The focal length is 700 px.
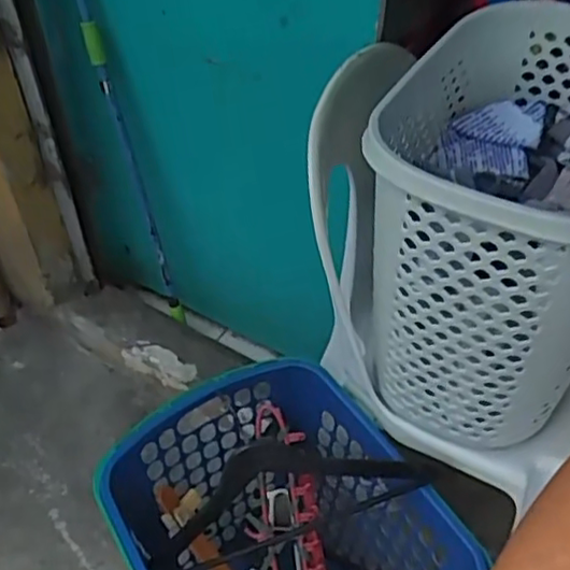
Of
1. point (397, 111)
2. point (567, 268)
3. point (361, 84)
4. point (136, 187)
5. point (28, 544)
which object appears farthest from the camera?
point (136, 187)

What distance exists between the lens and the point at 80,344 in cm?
145.8

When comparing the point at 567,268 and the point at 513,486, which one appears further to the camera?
the point at 513,486

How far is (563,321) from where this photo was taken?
0.698 m

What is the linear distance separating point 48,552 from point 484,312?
2.963ft

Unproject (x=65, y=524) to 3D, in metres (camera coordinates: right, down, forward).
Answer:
(-0.392, 0.428, 1.240)

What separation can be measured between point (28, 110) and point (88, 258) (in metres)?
0.376

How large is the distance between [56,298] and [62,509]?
41.9cm

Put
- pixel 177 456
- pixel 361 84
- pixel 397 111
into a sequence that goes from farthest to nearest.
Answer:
pixel 177 456
pixel 361 84
pixel 397 111

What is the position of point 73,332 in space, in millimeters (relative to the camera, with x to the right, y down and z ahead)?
(-438, 100, 1457)

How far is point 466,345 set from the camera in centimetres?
75.9

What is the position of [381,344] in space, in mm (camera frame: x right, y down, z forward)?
(122, 76, 878)

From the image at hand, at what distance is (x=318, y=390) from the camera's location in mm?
999

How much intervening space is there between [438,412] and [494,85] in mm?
452

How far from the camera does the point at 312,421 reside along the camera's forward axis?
102.7cm

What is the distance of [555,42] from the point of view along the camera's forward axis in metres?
0.938

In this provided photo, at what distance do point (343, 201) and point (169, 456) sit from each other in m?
0.428

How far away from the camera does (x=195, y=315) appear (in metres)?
1.560

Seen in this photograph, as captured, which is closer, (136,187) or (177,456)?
(177,456)

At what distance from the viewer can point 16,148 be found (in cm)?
117.2

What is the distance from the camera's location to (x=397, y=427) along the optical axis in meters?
0.967

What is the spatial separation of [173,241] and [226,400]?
18.55 inches

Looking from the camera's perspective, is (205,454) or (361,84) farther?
(205,454)
